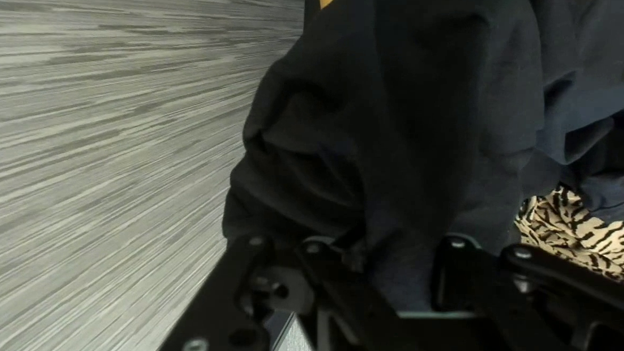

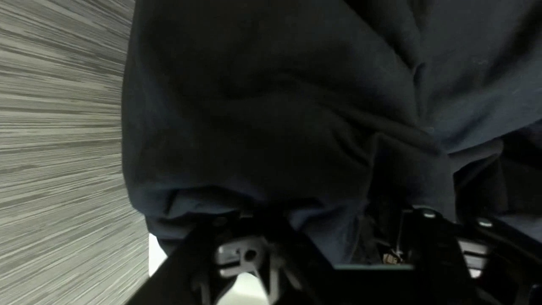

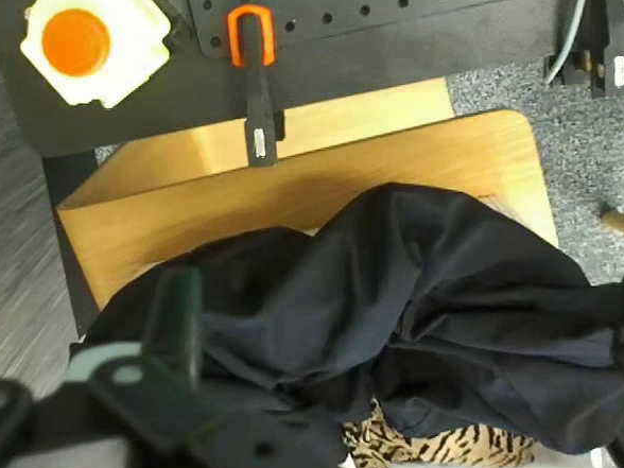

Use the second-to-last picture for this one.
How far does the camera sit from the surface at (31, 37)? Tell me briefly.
Close to 35.8 centimetres.
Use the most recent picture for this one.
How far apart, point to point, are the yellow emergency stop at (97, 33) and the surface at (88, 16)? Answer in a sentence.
My estimate is 1.1 centimetres.
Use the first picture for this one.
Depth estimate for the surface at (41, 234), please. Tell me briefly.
Roughly 37.4 centimetres.
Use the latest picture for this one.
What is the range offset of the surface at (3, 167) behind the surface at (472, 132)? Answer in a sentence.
Depth difference is 31.3 centimetres.
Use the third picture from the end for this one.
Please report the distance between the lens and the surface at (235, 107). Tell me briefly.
68.1 centimetres.
